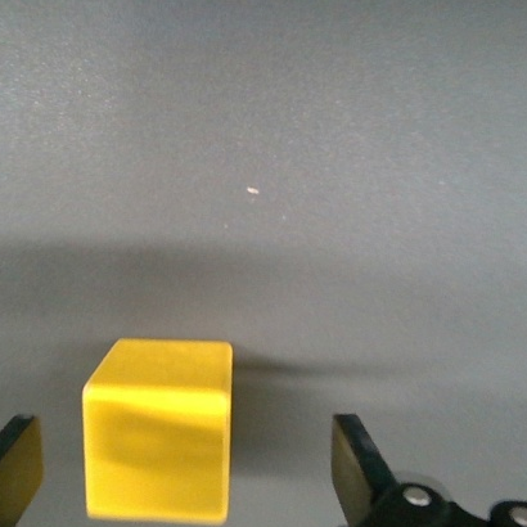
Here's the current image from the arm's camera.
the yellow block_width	46 mm
